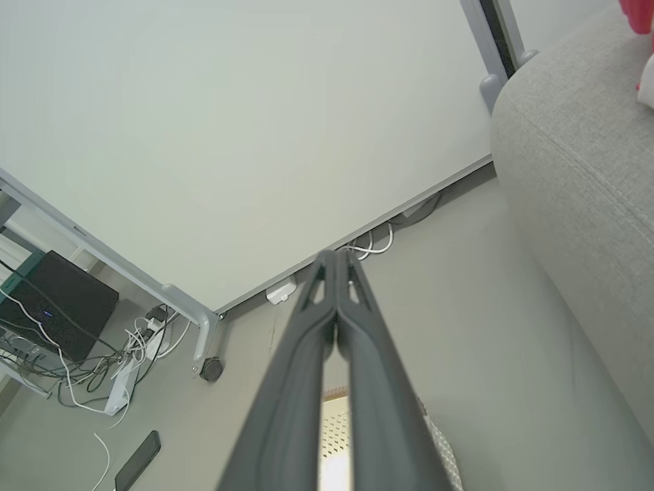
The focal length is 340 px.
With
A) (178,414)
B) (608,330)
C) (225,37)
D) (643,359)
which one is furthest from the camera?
(178,414)

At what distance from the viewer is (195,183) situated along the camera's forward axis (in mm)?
756

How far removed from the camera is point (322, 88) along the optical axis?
24.86 inches

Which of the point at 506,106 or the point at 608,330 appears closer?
the point at 608,330

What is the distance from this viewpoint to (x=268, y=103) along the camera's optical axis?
648mm

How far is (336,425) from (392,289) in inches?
13.09

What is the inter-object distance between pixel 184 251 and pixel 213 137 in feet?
1.10

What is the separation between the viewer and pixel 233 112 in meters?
0.66

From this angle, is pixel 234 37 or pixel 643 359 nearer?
pixel 643 359

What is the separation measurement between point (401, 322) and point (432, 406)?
0.584 feet

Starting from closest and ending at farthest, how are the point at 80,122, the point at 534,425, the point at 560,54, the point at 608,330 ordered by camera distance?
the point at 608,330 → the point at 560,54 → the point at 534,425 → the point at 80,122

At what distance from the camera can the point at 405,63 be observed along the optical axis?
1.982 ft

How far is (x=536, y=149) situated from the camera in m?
0.30

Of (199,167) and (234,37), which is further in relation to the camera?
(199,167)

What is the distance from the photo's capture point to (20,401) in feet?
6.51

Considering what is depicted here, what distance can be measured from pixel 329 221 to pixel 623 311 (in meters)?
0.66

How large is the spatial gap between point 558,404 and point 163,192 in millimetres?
838

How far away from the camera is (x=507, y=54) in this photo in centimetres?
60.4

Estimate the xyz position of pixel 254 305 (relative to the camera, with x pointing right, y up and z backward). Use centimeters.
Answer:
(-23.3, -19.1, -107.1)

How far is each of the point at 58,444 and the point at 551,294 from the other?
5.794 ft

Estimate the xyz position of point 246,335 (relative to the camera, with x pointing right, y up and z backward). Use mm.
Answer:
(-240, -266, -991)

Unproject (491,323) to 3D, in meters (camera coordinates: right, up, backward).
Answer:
(0.283, -0.135, -0.560)

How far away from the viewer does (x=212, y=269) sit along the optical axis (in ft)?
3.03
